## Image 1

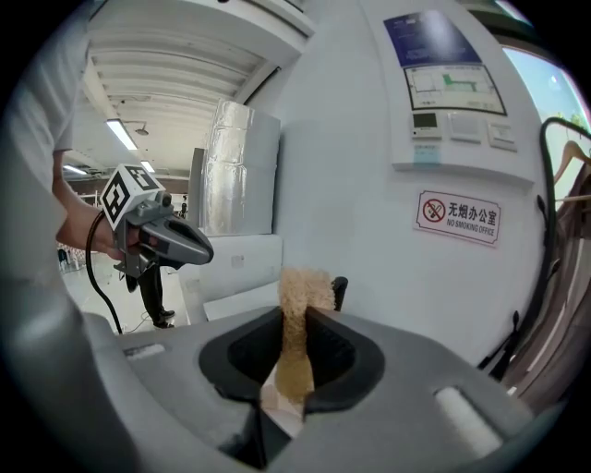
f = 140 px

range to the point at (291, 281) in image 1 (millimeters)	107
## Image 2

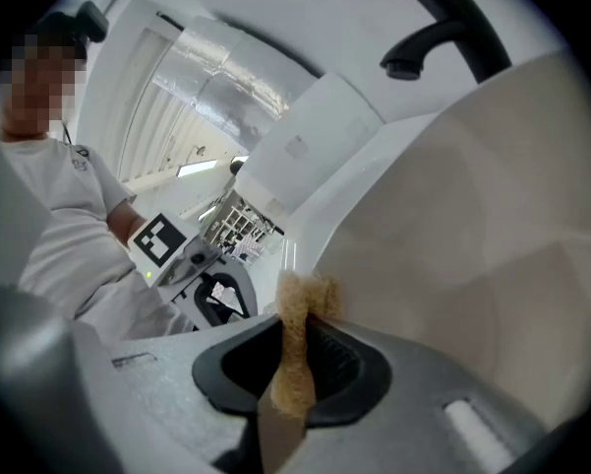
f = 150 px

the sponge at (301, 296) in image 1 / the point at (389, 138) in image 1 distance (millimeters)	545
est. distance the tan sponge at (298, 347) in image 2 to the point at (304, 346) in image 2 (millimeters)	4
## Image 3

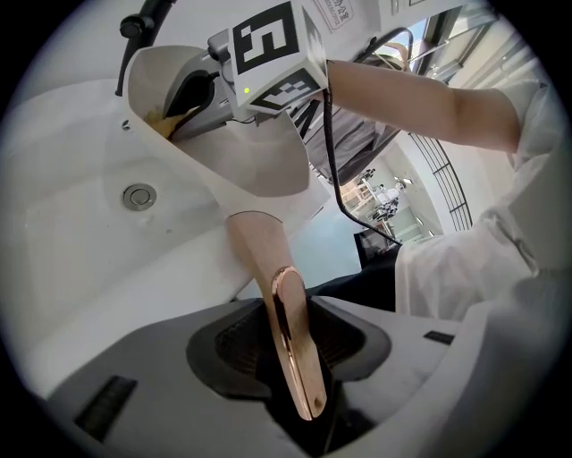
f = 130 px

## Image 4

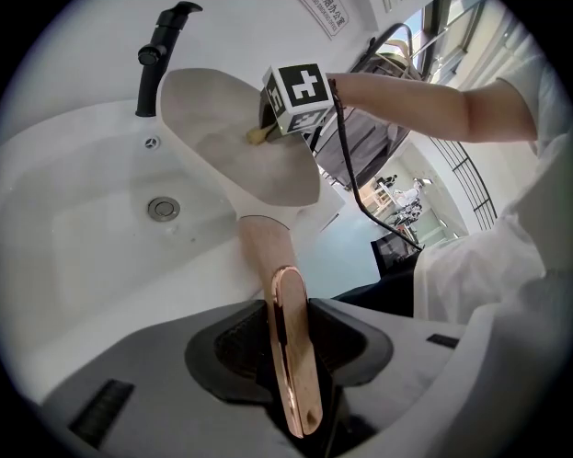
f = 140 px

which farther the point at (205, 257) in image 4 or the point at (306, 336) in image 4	point at (205, 257) in image 4
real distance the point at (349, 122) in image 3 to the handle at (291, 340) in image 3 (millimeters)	852
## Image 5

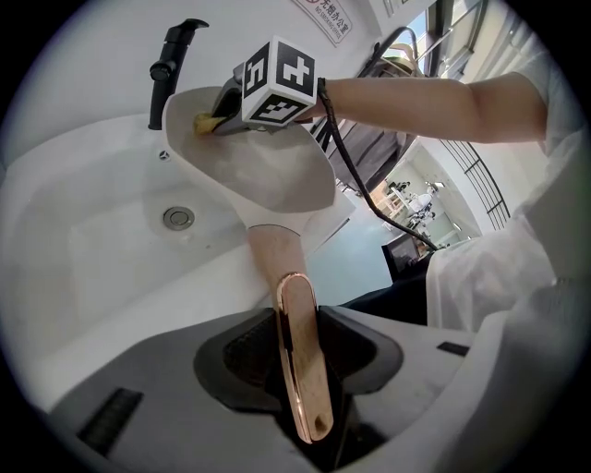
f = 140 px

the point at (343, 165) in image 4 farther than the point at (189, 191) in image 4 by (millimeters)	442
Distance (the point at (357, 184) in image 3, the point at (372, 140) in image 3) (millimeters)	2836
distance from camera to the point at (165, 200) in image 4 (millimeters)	221
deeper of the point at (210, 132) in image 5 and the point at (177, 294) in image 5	point at (210, 132) in image 5
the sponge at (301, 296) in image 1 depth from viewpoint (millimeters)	101
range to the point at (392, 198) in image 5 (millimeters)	2709
